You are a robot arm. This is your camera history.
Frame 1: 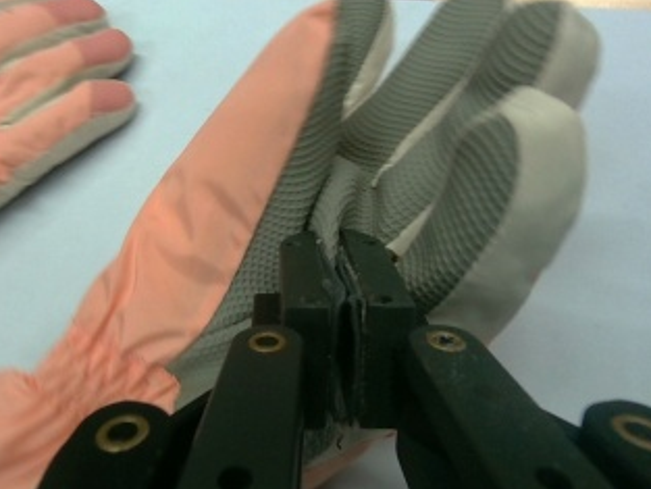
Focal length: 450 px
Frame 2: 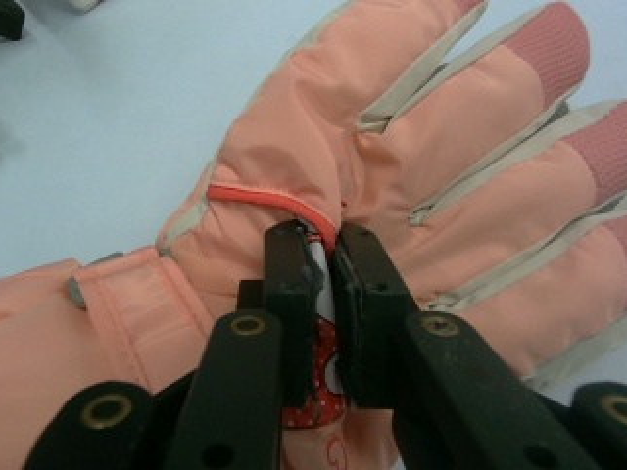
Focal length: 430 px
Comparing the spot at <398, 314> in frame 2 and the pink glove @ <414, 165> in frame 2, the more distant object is the pink glove @ <414, 165> in frame 2.
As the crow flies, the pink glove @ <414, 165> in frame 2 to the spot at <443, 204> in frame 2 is 1.2 centimetres.
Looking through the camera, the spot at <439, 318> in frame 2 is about 6.9 centimetres away.
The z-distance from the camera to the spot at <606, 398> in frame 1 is 13.7 centimetres.
